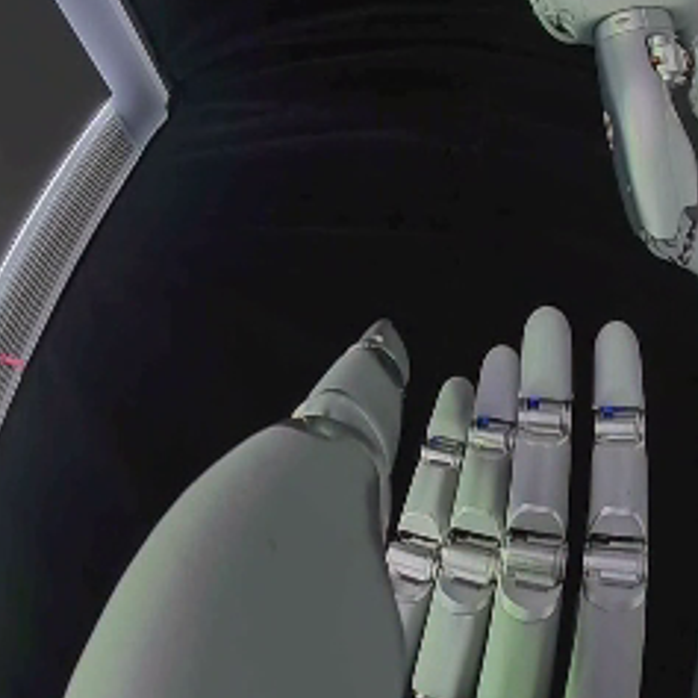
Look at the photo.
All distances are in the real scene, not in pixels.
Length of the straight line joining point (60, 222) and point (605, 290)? 5.2 ft
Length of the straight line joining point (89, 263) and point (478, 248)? 4.0 ft
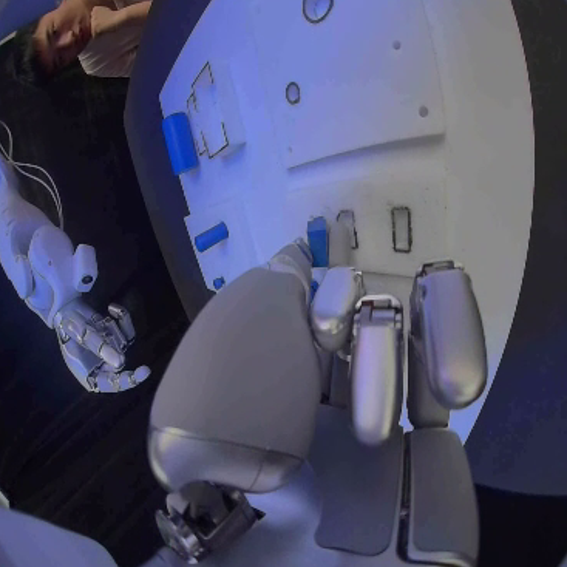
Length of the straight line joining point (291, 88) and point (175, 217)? 0.9 ft
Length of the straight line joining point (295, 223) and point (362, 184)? 0.2 ft
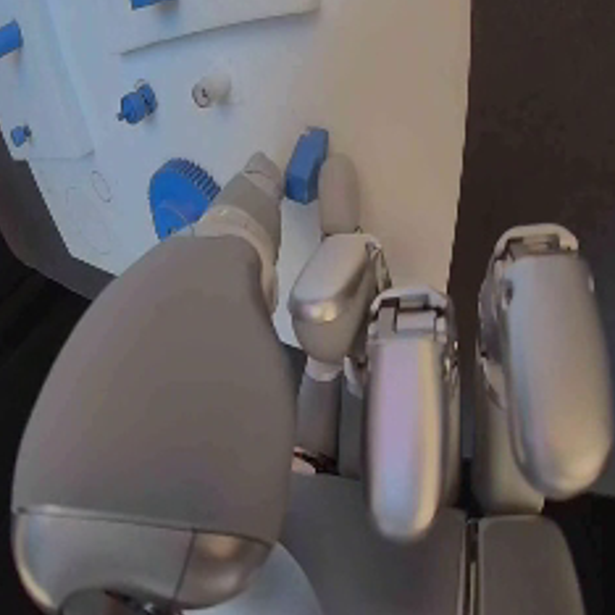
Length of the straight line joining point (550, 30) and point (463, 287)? 0.3 ft
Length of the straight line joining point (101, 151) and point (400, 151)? 0.6 ft
